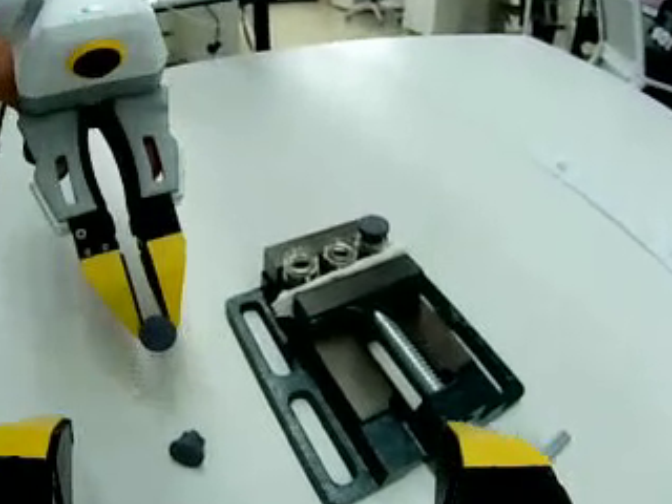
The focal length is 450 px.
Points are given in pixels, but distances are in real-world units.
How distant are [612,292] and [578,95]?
518 millimetres

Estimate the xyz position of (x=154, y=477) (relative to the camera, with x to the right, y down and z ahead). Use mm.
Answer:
(-88, 121, 199)

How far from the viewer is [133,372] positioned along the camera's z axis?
0.803 ft

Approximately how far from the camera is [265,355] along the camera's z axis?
267mm

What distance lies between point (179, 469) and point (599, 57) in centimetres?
233.3

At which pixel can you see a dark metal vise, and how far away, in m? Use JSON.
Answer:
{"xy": [368, 355], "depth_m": 0.245}

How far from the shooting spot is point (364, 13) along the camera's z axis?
402.3cm

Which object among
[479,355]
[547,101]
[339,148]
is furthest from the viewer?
[547,101]

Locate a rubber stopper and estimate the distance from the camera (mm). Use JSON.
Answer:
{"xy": [160, 337], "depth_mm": 206}

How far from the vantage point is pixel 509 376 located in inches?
10.27

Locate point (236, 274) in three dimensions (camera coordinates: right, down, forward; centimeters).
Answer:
(-7.2, 1.6, 31.8)

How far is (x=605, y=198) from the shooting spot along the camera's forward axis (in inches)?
17.29

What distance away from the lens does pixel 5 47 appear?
18.7 cm

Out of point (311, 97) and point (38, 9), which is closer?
point (38, 9)

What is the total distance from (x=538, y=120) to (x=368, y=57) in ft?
1.008

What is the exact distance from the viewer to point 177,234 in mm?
220

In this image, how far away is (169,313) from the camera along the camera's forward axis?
8.46 inches

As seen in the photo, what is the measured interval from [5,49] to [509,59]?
87.0 cm

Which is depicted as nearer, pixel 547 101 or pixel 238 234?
pixel 238 234
